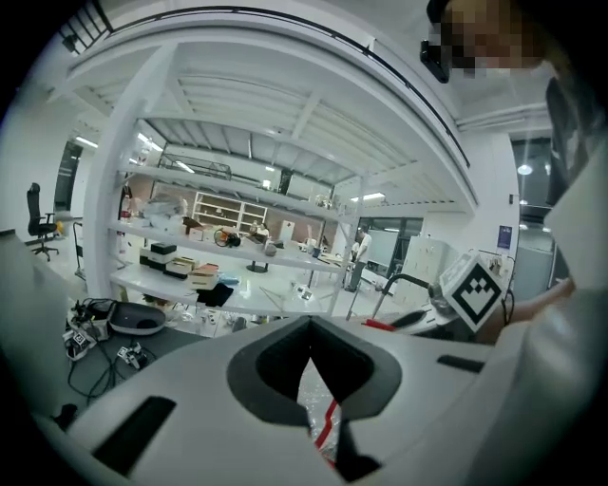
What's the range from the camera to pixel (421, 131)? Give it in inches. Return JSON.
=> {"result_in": 44.5}
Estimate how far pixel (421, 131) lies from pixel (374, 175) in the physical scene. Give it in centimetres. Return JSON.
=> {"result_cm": 172.6}
